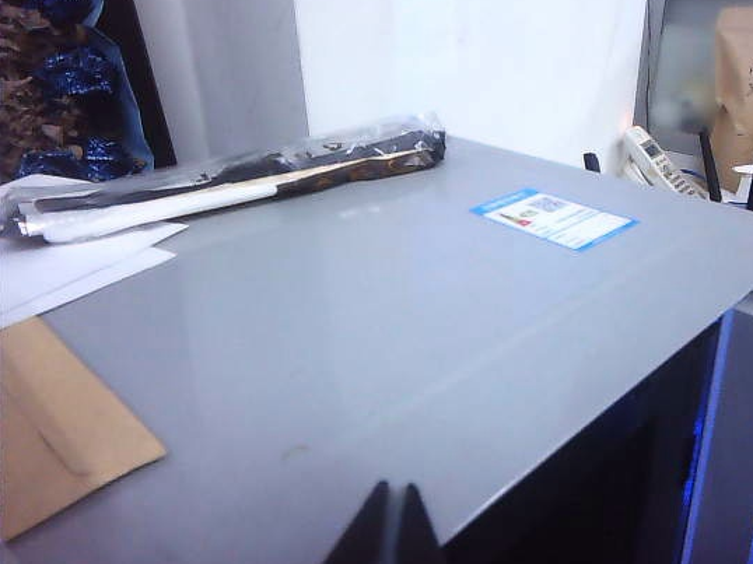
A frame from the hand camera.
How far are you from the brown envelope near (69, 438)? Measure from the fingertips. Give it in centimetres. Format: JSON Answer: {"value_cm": 10.5}
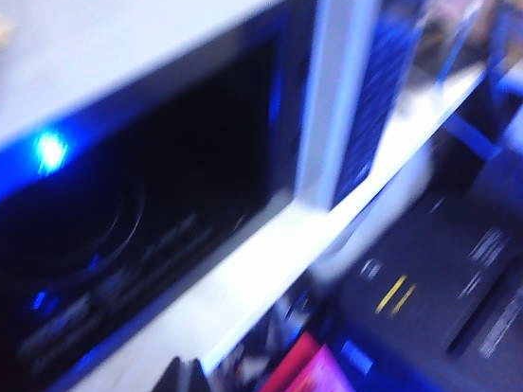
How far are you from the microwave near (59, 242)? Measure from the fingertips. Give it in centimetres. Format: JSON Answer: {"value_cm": 33.4}
